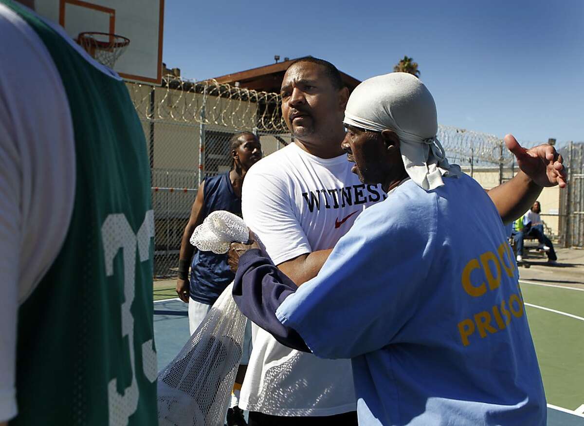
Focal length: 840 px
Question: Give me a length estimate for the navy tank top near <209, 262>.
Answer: 0.66 meters

